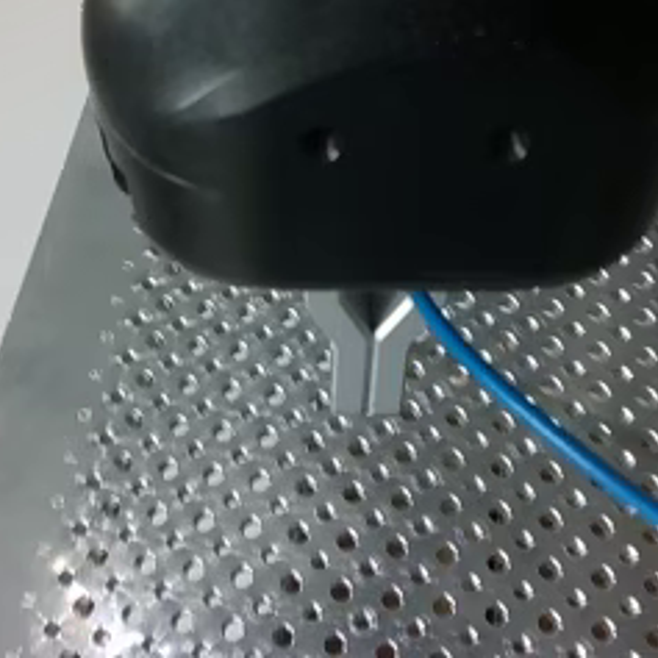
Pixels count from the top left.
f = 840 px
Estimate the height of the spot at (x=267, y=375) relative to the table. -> approximately 0.000 m
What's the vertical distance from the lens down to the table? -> approximately 0.341 m
